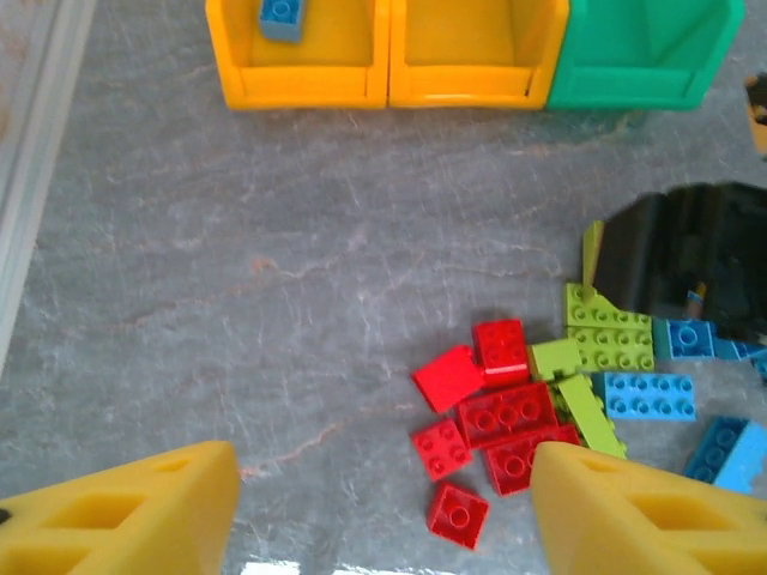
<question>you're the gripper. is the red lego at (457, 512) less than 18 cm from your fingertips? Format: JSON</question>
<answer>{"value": false}</answer>
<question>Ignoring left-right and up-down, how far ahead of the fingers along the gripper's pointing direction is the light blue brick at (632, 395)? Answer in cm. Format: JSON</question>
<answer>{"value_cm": 19.8}</answer>
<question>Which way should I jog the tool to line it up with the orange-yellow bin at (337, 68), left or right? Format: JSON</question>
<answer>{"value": "left"}</answer>
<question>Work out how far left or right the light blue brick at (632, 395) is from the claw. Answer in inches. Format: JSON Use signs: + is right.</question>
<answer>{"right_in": 6.9}</answer>
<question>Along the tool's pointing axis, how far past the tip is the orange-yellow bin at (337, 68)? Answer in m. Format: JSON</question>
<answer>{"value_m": 0.304}</answer>
